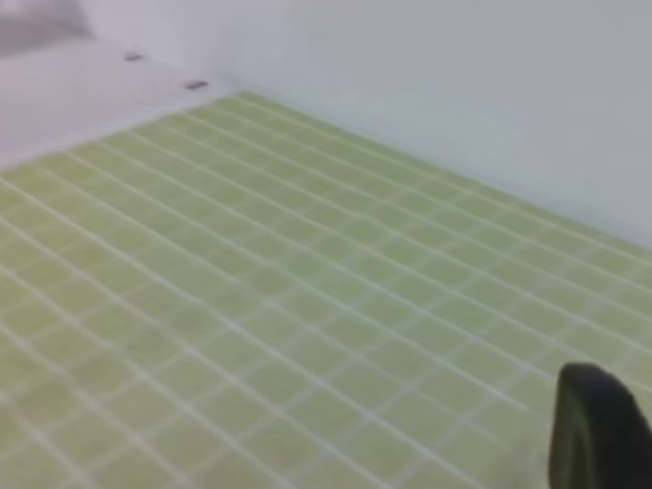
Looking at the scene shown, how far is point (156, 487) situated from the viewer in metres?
0.47

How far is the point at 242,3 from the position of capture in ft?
3.16

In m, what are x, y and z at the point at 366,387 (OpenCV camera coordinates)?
(0.028, 0.099, 0.550)

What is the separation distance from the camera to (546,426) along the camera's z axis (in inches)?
20.62

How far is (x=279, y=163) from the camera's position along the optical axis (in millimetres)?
838

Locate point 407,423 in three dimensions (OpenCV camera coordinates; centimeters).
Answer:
(5.3, 11.7, 52.2)

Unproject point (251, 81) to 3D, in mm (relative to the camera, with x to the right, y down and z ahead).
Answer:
(-92, -202, 1004)

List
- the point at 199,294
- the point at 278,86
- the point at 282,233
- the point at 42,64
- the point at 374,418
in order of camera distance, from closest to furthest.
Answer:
the point at 374,418 → the point at 199,294 → the point at 282,233 → the point at 278,86 → the point at 42,64

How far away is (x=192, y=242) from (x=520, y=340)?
0.29m

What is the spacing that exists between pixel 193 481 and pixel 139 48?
0.79 metres

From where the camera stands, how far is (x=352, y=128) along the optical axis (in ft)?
3.01

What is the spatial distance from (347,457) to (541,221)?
35.9cm

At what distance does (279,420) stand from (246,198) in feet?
0.99

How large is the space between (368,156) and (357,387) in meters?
0.37

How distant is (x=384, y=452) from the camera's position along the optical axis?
0.50 metres

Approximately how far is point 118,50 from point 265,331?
0.67 metres

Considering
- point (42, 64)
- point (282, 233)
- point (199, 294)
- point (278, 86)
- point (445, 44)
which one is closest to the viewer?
point (199, 294)

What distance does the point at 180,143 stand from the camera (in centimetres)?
87.2

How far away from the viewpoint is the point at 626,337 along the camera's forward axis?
0.61 metres

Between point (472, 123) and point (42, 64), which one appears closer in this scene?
point (472, 123)

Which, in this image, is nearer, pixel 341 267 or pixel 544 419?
pixel 544 419

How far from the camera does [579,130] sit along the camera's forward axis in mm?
732
